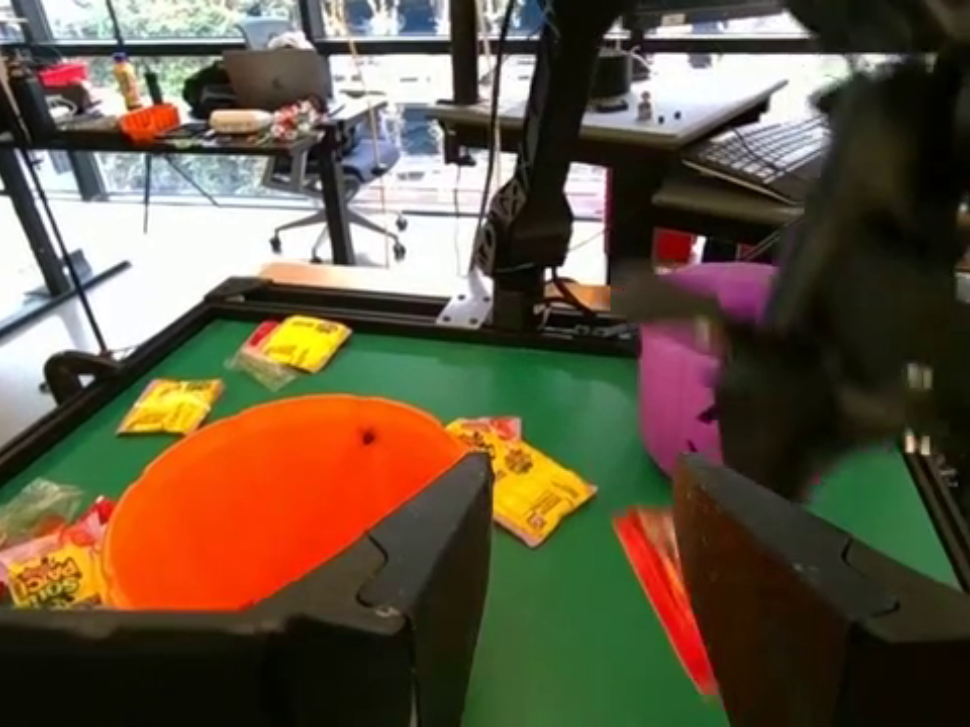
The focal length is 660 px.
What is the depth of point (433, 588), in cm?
6.5
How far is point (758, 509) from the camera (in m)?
0.081
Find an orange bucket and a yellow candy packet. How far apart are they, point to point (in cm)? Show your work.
Orange bucket: pixel (261, 495), depth ≈ 37.7 cm
Yellow candy packet: pixel (540, 491), depth ≈ 49.5 cm
Difference across the image ≈ 16.9 cm
Depth difference = 49.5 - 37.7 = 11.8 cm
Straight-line distance = sqrt(difference across the image^2 + depth difference^2) = sqrt(16.9^2 + 11.8^2) = 20.6 cm
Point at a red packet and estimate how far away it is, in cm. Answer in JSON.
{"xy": [643, 526], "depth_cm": 47.5}
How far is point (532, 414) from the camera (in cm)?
59.2
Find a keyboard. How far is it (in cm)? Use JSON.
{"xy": [764, 154], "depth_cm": 96.5}
